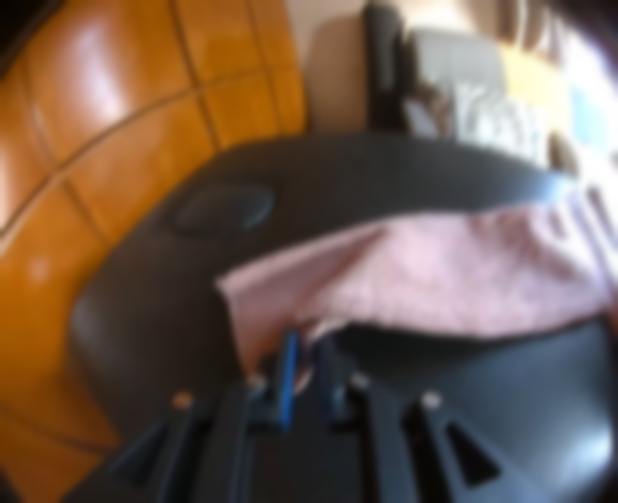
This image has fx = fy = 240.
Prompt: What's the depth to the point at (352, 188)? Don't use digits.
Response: Ten inches.

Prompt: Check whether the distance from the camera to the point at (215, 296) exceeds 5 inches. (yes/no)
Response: Yes.

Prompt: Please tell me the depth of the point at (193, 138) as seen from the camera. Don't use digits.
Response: Eighteen inches.

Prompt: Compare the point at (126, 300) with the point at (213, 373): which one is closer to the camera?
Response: The point at (213, 373).

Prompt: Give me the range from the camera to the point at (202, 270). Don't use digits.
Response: Eight inches.

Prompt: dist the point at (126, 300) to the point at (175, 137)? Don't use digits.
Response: Fifteen inches.

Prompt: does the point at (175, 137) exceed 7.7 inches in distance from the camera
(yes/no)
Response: Yes.

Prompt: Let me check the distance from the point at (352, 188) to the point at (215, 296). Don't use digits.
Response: Seven inches.

